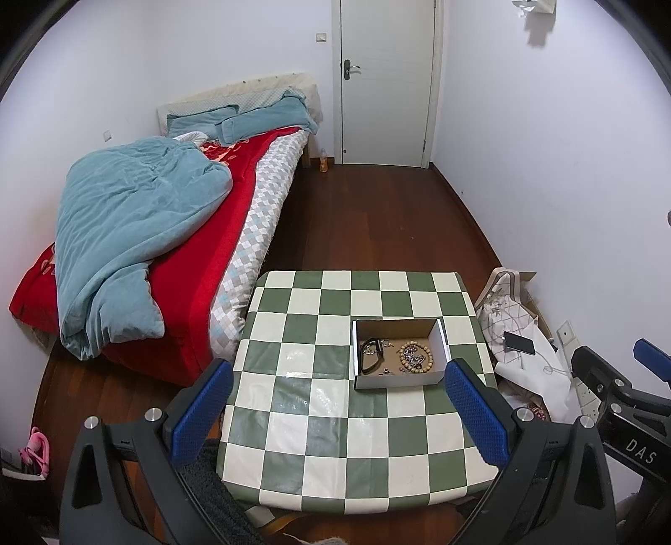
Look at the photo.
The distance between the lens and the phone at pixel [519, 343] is 76.6 cm.
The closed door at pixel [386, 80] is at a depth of 163.7 cm.
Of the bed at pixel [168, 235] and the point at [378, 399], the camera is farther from the bed at pixel [168, 235].
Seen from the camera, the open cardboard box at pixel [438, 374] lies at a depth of 43.3 cm.
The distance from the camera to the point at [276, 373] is 49.5 cm.
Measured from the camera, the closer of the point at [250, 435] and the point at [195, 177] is the point at [250, 435].
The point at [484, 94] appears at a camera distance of 106.7 cm.
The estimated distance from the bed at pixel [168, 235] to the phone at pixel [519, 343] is 124.4 cm.
